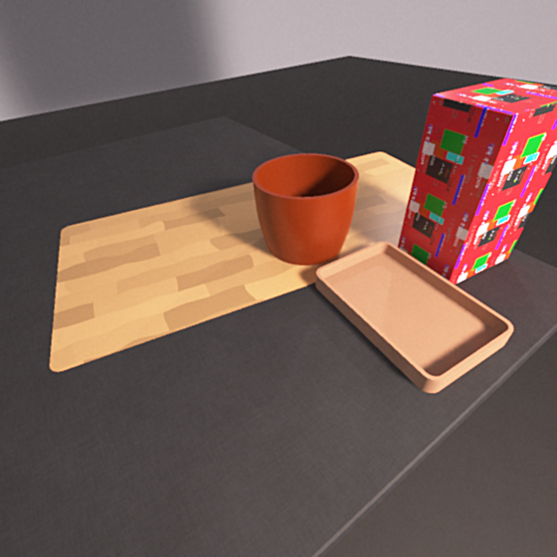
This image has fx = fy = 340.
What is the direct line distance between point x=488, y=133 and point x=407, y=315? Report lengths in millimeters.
193
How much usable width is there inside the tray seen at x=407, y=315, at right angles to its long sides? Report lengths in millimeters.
113
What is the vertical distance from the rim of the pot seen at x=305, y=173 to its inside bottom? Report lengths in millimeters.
104
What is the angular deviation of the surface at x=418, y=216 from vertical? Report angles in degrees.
0
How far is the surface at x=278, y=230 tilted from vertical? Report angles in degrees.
5
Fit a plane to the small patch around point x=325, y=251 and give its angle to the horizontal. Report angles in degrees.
78
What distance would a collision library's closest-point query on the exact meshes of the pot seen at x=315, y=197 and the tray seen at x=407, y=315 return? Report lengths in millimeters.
20
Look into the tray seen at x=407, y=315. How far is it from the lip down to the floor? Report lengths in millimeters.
17
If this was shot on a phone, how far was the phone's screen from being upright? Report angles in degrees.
41
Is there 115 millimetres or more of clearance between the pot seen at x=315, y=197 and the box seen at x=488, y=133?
No
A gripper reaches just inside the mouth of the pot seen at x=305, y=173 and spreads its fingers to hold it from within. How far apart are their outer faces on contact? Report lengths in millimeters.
125
